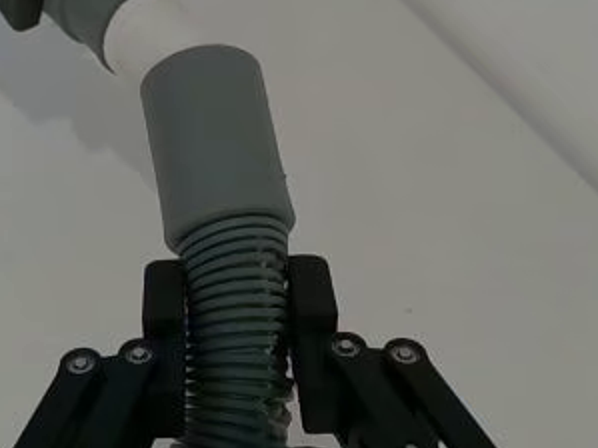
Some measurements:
- Which is closer to the camera if you compare the point at (x=15, y=65) and the point at (x=365, y=411)?
- the point at (x=365, y=411)
- Tell me which of the point at (x=197, y=311) and the point at (x=375, y=141) is more distant from the lens.
- the point at (x=375, y=141)
- In three-dimensional space, how far apart are the point at (x=387, y=189) and the point at (x=365, y=411)? Roughly is fine.
- around 23 cm
